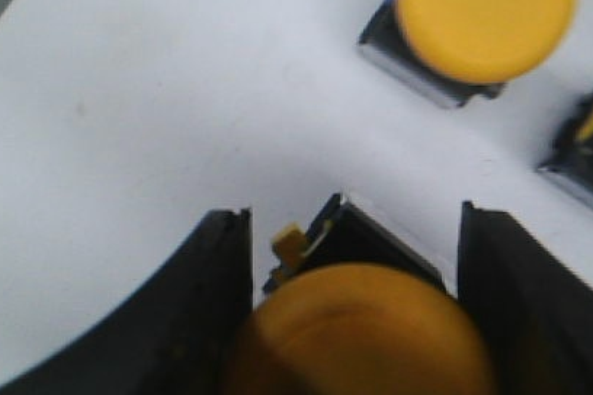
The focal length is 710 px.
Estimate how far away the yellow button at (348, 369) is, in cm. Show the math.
True size ~ 3.6 cm
Edges: (230, 369), (490, 369)
Size in the image = 490 - 230 = 260 px
Depth = focal length * true size / size in the image = 710 * 3.6 / 260 = 9.8 cm
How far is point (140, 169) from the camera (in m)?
0.210
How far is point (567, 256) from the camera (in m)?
0.219
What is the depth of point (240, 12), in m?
0.216
